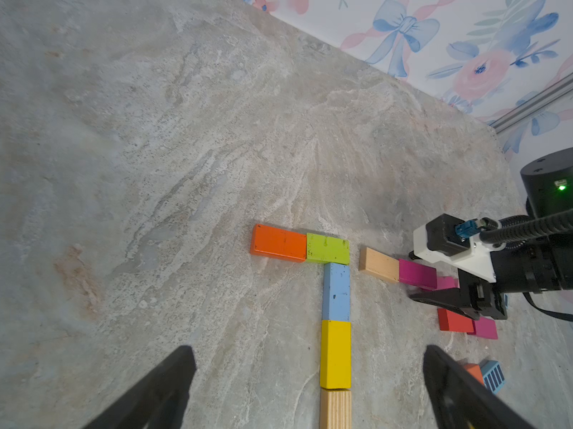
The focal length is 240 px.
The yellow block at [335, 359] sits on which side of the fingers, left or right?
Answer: Right
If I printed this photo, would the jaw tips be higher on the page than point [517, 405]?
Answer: Yep
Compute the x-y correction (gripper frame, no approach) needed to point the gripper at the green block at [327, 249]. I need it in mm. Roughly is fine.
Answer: Right by 22 millimetres, then down by 72 millimetres
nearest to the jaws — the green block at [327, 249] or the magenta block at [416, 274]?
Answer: The green block
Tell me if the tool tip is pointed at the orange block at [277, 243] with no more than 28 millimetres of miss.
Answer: Nope
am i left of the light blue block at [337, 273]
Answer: Yep
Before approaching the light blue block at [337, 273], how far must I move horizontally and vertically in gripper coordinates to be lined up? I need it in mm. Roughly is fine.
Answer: Right by 33 millimetres, then down by 94 millimetres
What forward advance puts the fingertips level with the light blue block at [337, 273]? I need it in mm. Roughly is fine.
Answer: Approx. 163 millimetres
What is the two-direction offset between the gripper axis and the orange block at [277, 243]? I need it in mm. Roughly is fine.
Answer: Left by 34 millimetres, then down by 52 millimetres
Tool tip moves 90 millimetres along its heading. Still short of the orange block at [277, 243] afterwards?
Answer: Yep
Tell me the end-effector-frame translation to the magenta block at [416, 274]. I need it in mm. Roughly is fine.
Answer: Right by 152 millimetres, then down by 134 millimetres, then forward by 210 millimetres
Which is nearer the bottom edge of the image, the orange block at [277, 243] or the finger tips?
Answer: The finger tips
